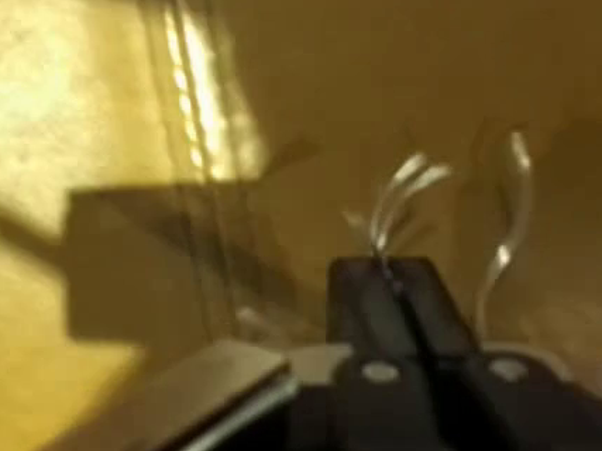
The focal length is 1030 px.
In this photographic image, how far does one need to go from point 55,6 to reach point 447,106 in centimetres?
7.4

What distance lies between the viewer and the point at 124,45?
0.619 feet

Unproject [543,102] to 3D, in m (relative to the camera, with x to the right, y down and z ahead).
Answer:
(0.043, -0.022, 0.189)

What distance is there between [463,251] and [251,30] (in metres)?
0.057

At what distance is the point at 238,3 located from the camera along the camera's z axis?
7.37 inches

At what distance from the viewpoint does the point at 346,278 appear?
0.165 metres

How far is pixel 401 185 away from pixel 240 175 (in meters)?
0.030

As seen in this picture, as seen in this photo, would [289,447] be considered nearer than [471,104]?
Yes

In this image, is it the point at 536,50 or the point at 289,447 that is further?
the point at 536,50

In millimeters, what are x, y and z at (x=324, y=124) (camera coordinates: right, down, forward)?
(4, -19, 191)

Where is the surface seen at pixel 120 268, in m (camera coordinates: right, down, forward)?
(-0.035, 0.008, 0.198)

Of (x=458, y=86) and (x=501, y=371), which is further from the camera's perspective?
(x=458, y=86)

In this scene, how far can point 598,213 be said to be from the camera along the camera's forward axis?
0.633ft

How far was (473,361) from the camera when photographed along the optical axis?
13.2cm

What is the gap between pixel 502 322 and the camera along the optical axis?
198 mm

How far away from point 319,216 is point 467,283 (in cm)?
3.0

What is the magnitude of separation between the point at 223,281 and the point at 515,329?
0.056m

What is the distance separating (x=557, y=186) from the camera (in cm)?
19.2

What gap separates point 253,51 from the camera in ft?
0.620

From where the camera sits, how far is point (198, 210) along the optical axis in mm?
196

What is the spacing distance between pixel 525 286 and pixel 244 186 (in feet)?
0.181
